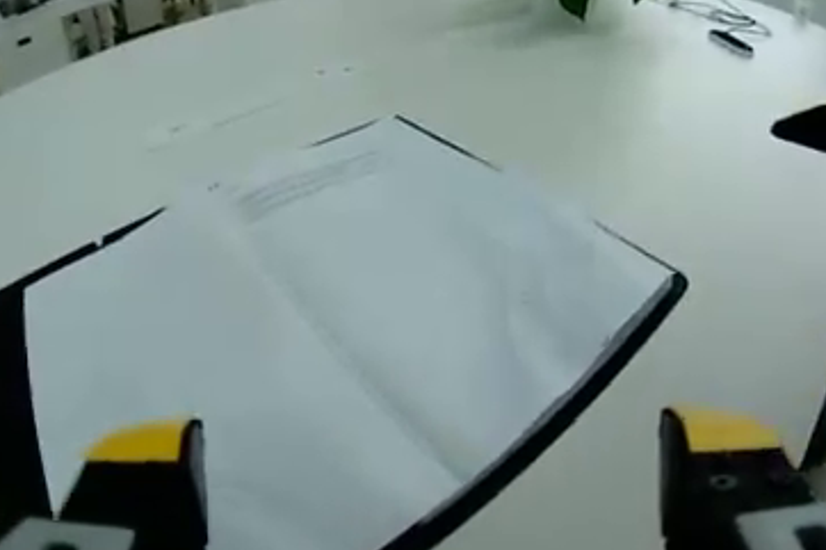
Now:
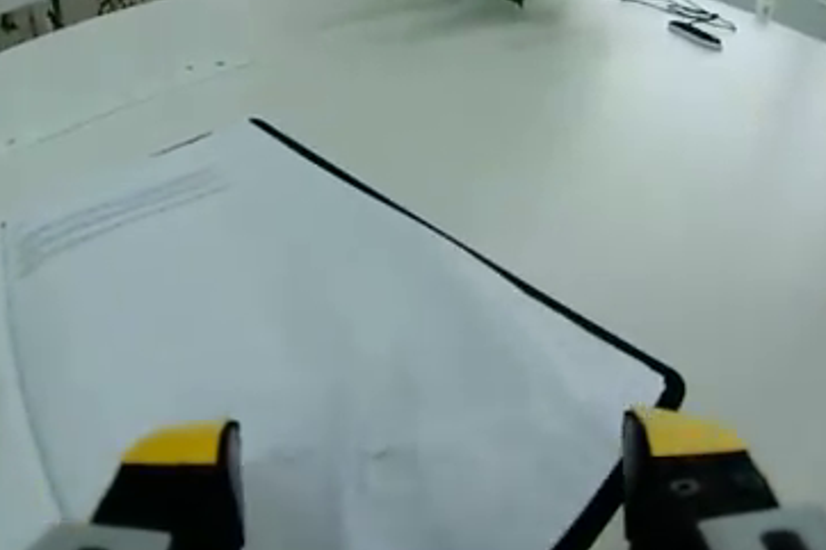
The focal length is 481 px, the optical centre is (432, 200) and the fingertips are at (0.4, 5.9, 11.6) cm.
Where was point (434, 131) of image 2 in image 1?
[531, 129]
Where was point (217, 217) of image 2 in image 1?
[394, 190]
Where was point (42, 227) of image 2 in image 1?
[254, 191]
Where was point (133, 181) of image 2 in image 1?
[321, 160]
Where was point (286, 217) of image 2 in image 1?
[446, 184]
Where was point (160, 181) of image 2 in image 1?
[341, 159]
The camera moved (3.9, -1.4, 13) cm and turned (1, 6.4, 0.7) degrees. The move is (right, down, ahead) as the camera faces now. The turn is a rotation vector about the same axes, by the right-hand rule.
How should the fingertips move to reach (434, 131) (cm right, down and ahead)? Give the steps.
Match in image 1: (531, 129)
Lens distortion: small
Corrected for the turn = (531, 129) rotated by (-1, -6.4, -0.7) degrees = (475, 138)
Parallax in x = 475 − 434 = 41 px
Pixels from centre = 475 − 432 = 43 px
Depth = (focal length × move right − pixels from centre × move ahead) / parallax = (481 × 3.9 − 43 × 13) / 41 = (1875.9 − 559) / 41 = 1316.9 / 41 = 32.1 cm
Right of the camera = (x − centre x) × depth / focal length = (434 − 432) × 32.1 / 481 = 0.1 cm
Down from the camera = (y − centre y) × depth / focal length = (131 − 200) × 32.1 / 481 = -4.6 cm
From the fingertips = (right, down, depth) − fingertips = (0.1, -4.6, 32.1) − (0.4, 5.9, 11.6) = (-0.3, -10.5, 20.5) cm
Between the fingers? no
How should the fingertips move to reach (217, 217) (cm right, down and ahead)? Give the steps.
Match in image 1: (394, 190)
Lens distortion: too large to triangulate
Estimated depth ≈ 21.8 cm
Right of the camera ≈ -10.4 cm
Down from the camera ≈ 0.8 cm
From the fingertips = (right, down, depth) − fingertips = (-10.4, 0.8, 21.8) − (0.4, 5.9, 11.6) = (-10.8, -5.1, 10.2) cm
Between the fingers? no
